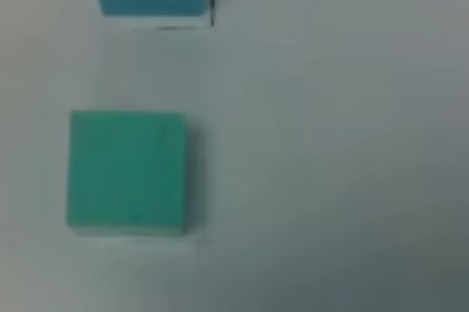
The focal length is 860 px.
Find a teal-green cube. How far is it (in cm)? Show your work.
Location: (126, 154)
Endpoints: (125, 230), (129, 112)
Size in the image = sqrt((129 - 125)^2 + (230 - 112)^2) = 118 px
Actual size ≈ 4.1 cm
Depth = focal length * actual size / size in the image = 860 * 4.1 / 118 = 29.9 cm
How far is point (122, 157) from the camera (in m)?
0.295
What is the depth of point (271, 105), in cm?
34.5
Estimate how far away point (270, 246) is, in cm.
33.4
